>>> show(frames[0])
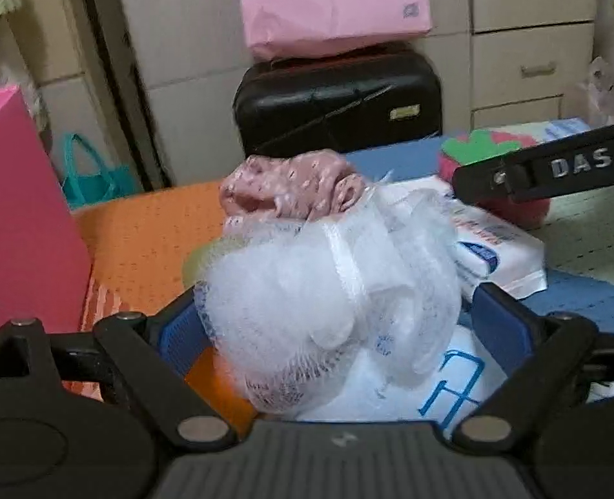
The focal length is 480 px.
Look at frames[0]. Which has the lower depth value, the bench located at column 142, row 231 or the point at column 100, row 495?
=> The point at column 100, row 495
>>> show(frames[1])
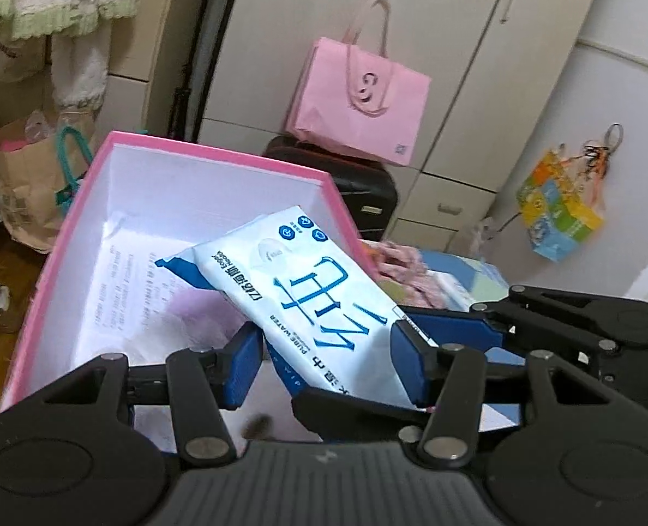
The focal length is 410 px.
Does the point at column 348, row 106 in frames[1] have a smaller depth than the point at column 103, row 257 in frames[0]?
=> No
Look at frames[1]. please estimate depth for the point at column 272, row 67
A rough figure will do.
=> 38 inches
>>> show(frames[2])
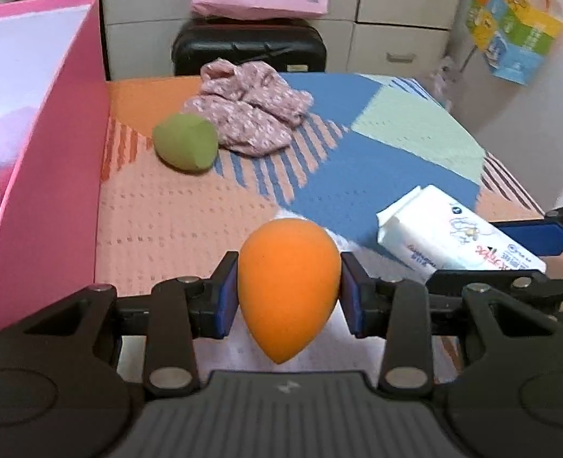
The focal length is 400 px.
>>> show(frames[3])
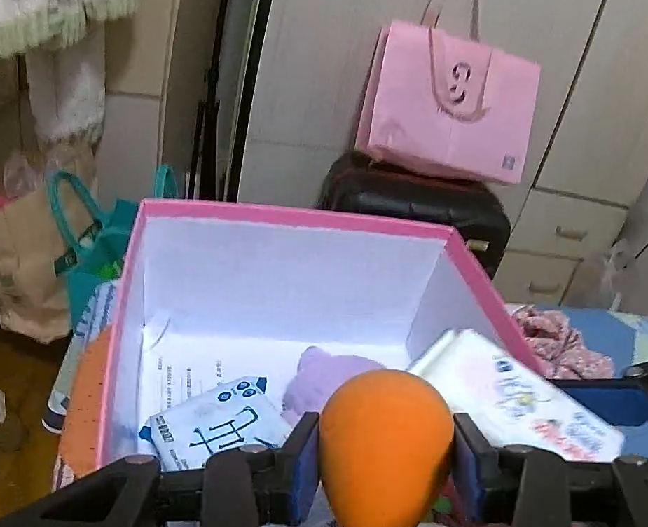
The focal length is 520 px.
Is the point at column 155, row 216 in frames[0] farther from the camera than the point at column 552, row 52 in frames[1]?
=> No
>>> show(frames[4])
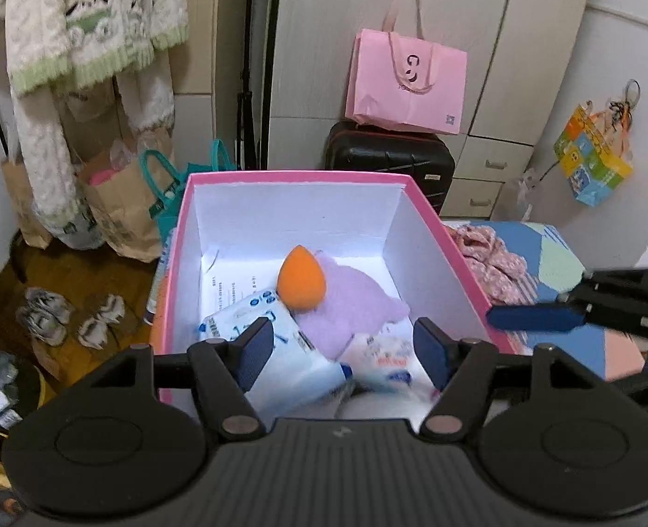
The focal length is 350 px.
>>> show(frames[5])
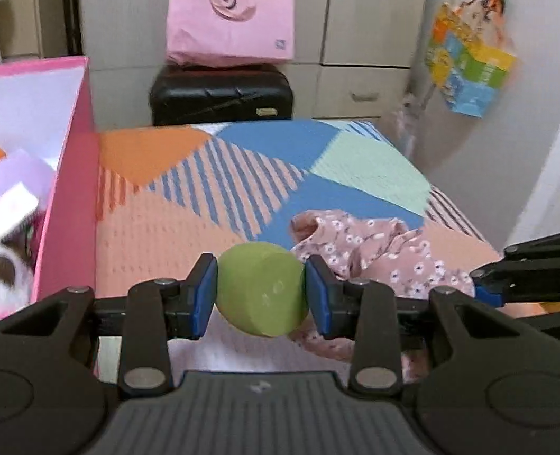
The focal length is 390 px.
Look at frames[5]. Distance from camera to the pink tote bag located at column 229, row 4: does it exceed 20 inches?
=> Yes
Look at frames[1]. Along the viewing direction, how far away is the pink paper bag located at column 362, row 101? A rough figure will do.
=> 38 inches
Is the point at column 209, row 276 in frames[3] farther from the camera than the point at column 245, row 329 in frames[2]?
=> Yes
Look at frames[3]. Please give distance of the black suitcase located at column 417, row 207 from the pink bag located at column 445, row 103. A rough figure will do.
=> 8 inches
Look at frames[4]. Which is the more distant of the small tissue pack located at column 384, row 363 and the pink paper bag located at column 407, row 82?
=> The pink paper bag
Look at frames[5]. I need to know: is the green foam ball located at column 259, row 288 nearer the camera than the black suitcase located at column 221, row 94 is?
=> Yes
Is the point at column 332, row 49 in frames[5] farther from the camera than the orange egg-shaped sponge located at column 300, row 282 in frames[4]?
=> Yes
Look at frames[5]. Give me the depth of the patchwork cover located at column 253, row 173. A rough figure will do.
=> 15 inches
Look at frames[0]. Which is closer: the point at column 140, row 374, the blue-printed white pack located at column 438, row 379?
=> The point at column 140, row 374
